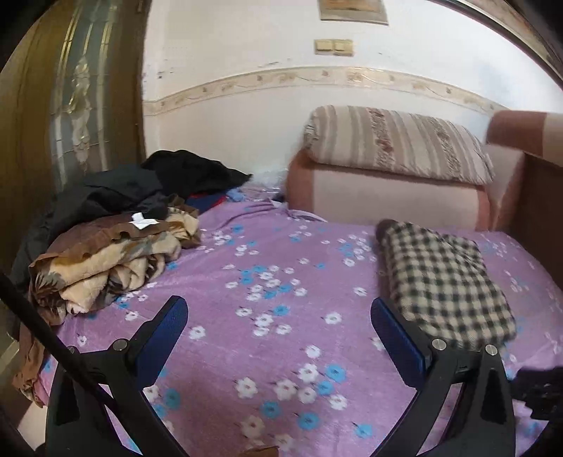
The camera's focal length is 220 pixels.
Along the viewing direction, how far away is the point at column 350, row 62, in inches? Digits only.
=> 27.7
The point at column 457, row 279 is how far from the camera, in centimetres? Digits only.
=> 25.9
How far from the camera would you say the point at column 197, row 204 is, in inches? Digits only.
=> 26.8
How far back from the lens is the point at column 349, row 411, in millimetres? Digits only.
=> 163
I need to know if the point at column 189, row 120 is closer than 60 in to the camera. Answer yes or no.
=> Yes.
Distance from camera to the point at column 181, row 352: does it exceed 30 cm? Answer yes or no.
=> No.
